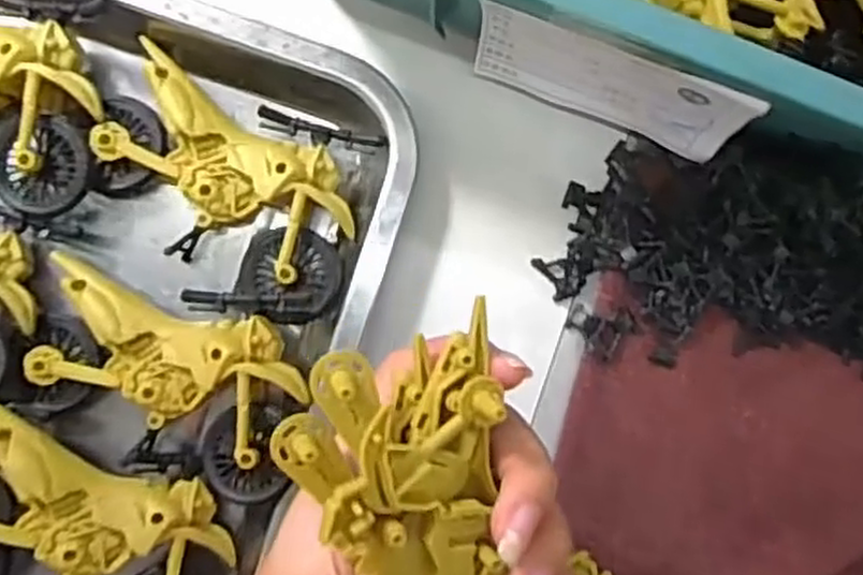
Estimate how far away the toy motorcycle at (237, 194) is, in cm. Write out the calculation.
Opposite edges: (89, 134), (339, 285)
Physical size ≈ 11.6 cm
Size in the image = √((339 - 89)² + (285 - 134)²) = 292 px
Focal length ≈ 800 px
Depth = focal length × physical size / size in the image = 800 × 11.6 / 292 = 31.8 cm
